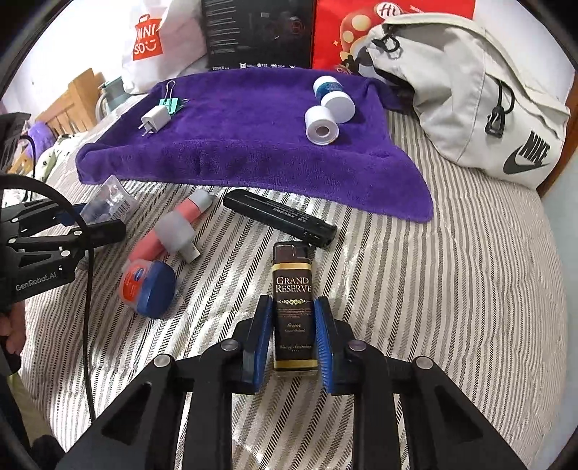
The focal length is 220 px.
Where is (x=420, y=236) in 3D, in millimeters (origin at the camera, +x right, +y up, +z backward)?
(97, 7, -151)

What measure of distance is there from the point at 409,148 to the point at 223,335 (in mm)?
252

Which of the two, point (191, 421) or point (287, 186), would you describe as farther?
point (287, 186)

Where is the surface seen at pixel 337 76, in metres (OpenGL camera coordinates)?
(0.060, 0.231, -0.234)

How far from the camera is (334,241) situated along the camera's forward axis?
148 millimetres

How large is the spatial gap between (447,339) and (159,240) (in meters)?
0.209

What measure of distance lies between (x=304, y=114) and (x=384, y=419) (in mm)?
266

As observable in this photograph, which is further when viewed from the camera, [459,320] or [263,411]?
[459,320]

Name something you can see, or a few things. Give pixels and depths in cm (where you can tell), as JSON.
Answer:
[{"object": "blue-lidded jar", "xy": [148, 284], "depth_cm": 11.0}, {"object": "pink tube", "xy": [158, 238], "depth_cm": 12.9}, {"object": "grey Nike bag", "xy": [469, 90]}, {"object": "black bar", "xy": [280, 216], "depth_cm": 14.2}]

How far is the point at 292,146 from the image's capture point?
0.140 meters

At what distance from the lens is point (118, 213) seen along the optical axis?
0.142 metres

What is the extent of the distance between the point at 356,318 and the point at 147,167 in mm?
210

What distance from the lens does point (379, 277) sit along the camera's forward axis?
136mm

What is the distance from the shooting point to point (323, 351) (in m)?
0.079

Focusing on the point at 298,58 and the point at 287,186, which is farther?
the point at 298,58

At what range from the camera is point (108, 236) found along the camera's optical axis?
129 mm

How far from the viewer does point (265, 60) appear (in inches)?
11.44

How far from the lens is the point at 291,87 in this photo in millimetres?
254
